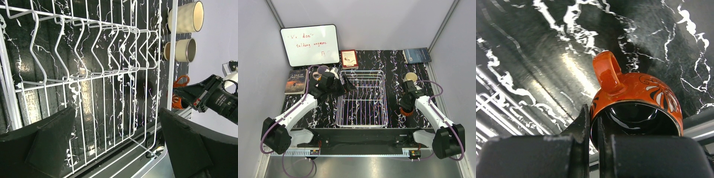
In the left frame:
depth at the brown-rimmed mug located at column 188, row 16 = 42.9 cm.
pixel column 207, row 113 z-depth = 73.3 cm.
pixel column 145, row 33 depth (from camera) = 41.6 cm.
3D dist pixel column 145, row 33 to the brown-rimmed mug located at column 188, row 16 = 14.3 cm.
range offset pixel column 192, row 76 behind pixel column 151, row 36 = 28.4 cm.
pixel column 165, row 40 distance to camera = 49.4 cm.
